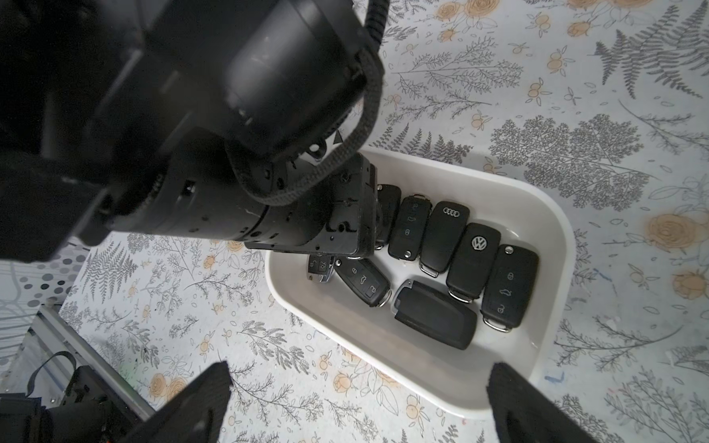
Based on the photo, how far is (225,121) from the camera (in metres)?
0.093

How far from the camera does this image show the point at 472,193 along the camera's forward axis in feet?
0.790

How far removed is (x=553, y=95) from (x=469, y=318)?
0.759 ft

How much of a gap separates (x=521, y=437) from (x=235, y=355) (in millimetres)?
335

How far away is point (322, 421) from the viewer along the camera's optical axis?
27.0 cm

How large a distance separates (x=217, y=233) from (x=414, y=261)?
200mm

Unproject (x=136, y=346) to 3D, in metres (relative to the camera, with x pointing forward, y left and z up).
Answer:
(0.403, 0.327, -0.175)

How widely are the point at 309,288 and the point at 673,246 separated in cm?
32.1

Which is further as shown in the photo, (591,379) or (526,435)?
(591,379)

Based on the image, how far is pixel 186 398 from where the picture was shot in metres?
0.075

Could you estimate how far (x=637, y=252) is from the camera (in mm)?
214

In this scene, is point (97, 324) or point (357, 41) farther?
point (97, 324)

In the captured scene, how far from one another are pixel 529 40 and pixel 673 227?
22.4cm

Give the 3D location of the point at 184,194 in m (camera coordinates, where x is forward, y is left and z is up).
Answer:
(0.105, 0.066, 0.009)

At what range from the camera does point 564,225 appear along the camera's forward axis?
7.21 inches

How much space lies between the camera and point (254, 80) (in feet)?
0.287

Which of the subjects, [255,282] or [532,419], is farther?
[255,282]

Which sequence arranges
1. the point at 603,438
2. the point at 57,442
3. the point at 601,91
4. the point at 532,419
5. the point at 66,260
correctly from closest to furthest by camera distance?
1. the point at 532,419
2. the point at 603,438
3. the point at 601,91
4. the point at 57,442
5. the point at 66,260

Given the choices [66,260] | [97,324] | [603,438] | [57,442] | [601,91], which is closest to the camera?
[603,438]

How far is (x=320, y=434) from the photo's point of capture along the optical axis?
0.267m

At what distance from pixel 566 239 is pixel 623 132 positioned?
0.148 meters

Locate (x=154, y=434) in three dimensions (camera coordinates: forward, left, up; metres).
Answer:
(0.063, 0.047, -0.047)

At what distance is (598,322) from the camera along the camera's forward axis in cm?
21.1
